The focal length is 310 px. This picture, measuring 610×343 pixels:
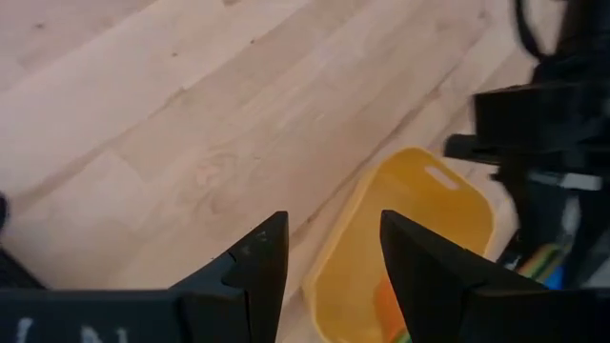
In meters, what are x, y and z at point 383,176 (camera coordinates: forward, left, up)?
(0.372, -0.092, -0.003)

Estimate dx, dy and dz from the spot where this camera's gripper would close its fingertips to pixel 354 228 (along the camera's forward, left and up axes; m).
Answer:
(0.254, -0.045, -0.044)

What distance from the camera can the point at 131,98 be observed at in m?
0.307

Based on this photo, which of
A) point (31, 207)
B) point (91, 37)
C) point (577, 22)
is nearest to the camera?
point (577, 22)

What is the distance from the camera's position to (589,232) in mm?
183

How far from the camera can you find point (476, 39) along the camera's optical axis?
453 mm

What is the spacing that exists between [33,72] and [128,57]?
0.265ft

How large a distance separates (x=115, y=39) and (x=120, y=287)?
244 mm

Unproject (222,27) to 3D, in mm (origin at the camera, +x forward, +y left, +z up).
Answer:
(342, 95, 164)

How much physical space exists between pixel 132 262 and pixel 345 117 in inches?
10.85

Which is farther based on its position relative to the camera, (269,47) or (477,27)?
(477,27)

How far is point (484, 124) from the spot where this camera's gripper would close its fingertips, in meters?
0.118

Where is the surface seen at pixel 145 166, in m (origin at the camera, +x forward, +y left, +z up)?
(0.305, 0.161, 0.008)

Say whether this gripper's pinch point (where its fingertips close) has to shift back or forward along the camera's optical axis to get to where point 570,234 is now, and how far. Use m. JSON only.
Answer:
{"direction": "forward", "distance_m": 0.079}

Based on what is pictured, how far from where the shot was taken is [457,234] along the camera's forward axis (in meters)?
0.356

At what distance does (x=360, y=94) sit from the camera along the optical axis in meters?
0.385

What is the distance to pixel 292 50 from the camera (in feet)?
1.195

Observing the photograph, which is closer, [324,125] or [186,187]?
[186,187]

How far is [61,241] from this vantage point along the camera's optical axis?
0.278 meters

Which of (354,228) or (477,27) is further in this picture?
(477,27)

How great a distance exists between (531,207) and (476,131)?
7.5 cm

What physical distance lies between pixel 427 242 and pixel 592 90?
0.167 m

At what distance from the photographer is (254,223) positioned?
331mm

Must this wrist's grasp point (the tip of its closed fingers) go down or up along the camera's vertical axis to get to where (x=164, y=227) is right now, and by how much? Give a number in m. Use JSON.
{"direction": "down", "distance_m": 0.033}

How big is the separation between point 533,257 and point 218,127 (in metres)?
0.295

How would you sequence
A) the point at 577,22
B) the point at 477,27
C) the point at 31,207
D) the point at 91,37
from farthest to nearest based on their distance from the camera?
1. the point at 477,27
2. the point at 91,37
3. the point at 31,207
4. the point at 577,22

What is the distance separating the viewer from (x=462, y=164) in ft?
1.385
